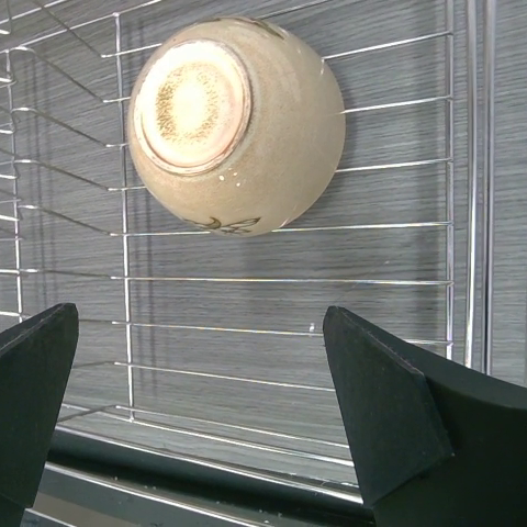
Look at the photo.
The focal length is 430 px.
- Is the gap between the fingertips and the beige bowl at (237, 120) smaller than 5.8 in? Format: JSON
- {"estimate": true}
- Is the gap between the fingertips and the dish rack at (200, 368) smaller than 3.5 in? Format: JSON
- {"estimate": false}
